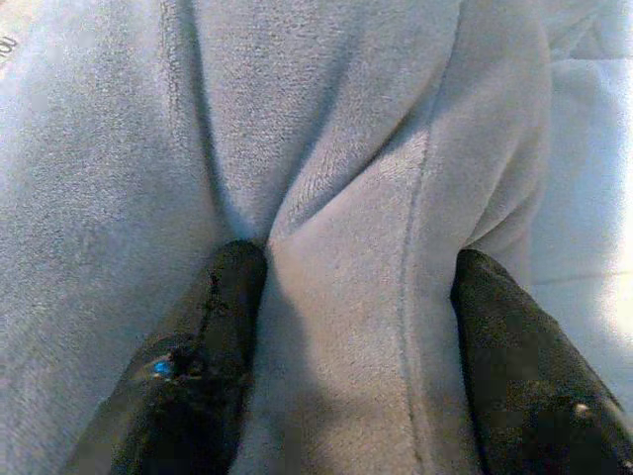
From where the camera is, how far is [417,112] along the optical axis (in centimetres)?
8.3

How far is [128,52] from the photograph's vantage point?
0.088 meters

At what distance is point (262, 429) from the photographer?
76 millimetres

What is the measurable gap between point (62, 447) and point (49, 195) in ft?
0.160

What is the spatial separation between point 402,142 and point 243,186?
3.8 cm

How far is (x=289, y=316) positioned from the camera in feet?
0.273

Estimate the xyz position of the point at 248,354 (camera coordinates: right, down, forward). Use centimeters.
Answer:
(-1.3, 2.3, 7.7)

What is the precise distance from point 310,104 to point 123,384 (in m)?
0.063

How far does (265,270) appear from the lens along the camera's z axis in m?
0.094

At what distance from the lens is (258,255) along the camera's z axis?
9.4cm

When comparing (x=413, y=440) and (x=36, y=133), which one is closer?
(x=413, y=440)

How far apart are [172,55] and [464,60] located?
63 millimetres

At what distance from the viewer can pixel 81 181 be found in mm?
86

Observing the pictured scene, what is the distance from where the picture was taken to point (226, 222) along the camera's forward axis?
10.0 cm

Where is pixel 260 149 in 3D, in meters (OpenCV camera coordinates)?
(-0.013, -0.019, 0.091)

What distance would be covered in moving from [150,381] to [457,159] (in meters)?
0.069

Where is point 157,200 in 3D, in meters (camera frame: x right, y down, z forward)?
(-0.036, -0.008, 0.090)

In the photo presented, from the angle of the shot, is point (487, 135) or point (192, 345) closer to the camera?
point (192, 345)

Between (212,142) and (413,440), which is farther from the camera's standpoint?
(212,142)

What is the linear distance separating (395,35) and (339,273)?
0.158 feet

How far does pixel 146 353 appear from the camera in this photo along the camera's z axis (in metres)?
0.064
